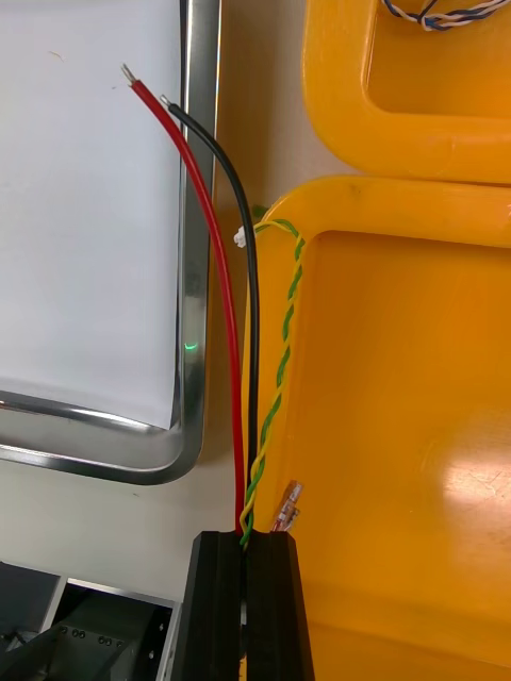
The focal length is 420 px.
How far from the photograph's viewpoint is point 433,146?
10.6 cm

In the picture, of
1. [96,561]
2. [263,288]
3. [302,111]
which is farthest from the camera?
[96,561]

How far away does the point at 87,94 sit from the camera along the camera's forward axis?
17.7cm

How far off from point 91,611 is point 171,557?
14.72 inches

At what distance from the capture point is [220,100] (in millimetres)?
173

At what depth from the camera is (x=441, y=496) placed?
227 millimetres

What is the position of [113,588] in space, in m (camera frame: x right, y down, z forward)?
(-0.103, 0.193, 0.322)

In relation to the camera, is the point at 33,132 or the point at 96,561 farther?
the point at 96,561

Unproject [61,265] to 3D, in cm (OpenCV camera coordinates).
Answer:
(-9.3, -3.8, 21.1)

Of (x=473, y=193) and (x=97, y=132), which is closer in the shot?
(x=473, y=193)

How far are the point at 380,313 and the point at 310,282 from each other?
3.6cm

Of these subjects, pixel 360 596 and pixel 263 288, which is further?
pixel 360 596

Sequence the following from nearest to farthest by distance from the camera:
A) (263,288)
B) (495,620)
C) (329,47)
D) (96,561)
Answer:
(329,47)
(263,288)
(495,620)
(96,561)

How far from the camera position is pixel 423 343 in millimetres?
196

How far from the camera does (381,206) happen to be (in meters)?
0.114

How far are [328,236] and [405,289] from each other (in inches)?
1.65

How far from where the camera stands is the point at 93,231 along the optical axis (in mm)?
201

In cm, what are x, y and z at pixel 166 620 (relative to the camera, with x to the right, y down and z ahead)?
(-11.0, 38.8, 57.5)

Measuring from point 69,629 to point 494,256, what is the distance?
0.611 m

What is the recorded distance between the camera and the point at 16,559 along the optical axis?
1.057 feet

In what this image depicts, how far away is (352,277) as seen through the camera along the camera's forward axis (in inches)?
7.47

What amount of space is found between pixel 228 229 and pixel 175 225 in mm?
25

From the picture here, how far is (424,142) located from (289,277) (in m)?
0.051
